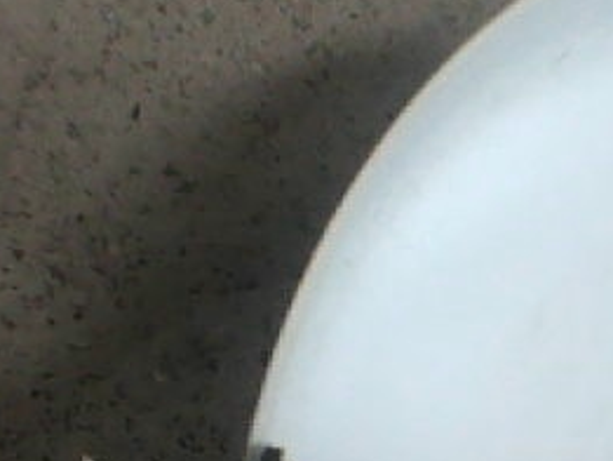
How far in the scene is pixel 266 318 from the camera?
8.68 inches

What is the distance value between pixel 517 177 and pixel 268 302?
0.06 metres

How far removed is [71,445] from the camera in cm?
20.2

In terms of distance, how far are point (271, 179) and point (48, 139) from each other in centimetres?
4.4

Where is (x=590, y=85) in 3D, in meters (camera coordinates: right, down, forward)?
(0.043, -0.022, 0.179)

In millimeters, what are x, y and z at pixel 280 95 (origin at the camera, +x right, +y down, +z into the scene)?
(-5, -27, 238)

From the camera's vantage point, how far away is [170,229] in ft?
0.72

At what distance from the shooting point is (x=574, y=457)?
17.6 centimetres

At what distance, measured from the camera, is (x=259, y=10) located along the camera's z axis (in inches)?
9.57

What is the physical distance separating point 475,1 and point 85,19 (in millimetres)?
89

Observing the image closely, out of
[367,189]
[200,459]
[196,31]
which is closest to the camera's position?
[367,189]

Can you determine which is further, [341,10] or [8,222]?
[341,10]

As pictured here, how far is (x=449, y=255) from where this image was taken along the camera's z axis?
0.17 metres

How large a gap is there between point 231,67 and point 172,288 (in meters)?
0.05

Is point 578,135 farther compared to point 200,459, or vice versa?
point 200,459

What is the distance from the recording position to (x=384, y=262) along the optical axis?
6.69 inches

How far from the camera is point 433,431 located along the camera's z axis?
170 mm

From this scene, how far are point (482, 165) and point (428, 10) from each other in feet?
0.30

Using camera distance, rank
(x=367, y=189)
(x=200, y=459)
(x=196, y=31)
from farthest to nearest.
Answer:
(x=196, y=31), (x=200, y=459), (x=367, y=189)

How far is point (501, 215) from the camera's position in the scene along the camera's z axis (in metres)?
0.18

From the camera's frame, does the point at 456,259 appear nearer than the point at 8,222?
Yes

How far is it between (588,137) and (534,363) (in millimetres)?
36

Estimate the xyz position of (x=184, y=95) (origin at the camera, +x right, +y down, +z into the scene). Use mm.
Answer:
(-24, -27, 231)
